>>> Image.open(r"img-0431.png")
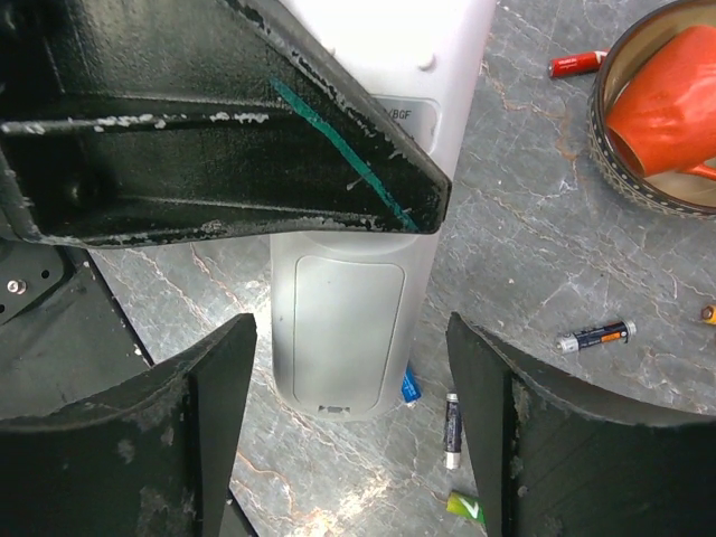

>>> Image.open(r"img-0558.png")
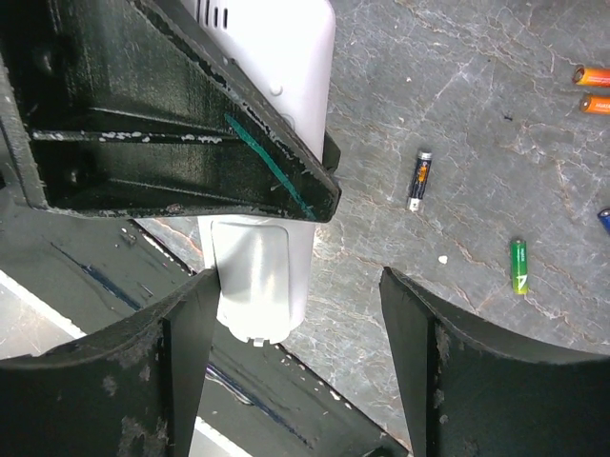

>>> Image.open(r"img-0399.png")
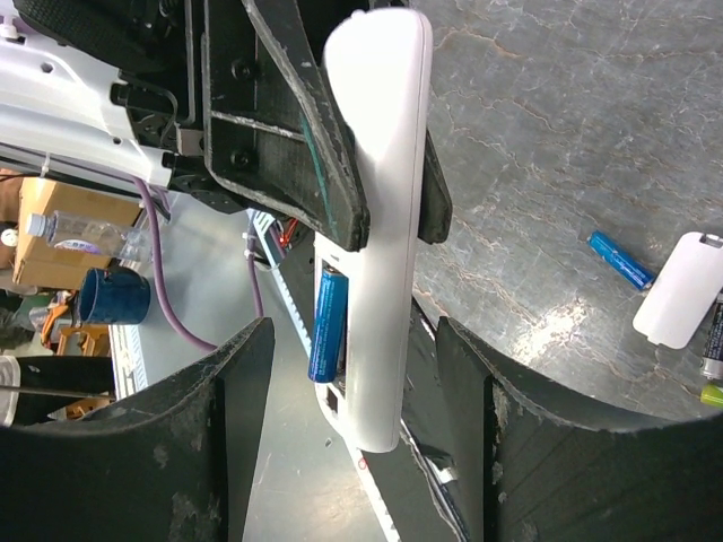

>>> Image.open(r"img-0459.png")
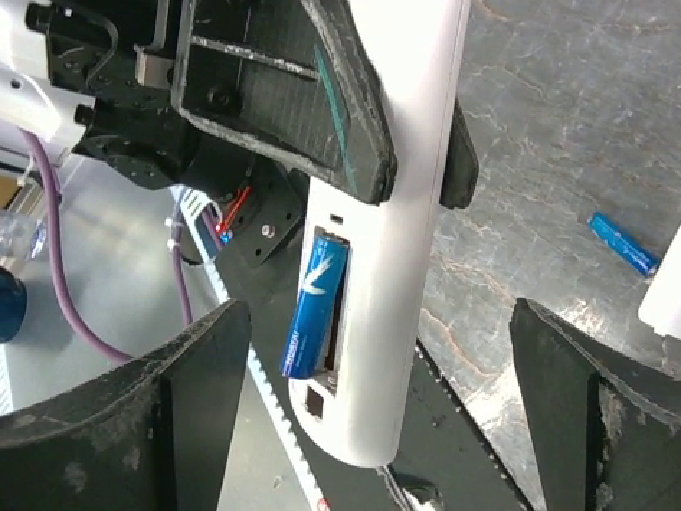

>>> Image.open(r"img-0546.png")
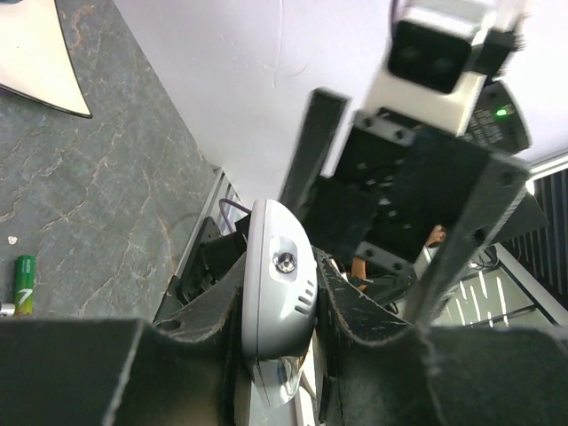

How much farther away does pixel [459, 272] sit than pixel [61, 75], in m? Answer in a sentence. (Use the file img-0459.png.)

It's 0.048 m deeper.

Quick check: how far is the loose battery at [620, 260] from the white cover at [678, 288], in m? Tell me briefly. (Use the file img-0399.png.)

Estimated: 0.031 m.

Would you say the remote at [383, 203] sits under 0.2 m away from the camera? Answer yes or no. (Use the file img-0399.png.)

Yes.

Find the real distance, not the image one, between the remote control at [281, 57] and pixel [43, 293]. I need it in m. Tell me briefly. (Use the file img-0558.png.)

Just about 0.333 m.

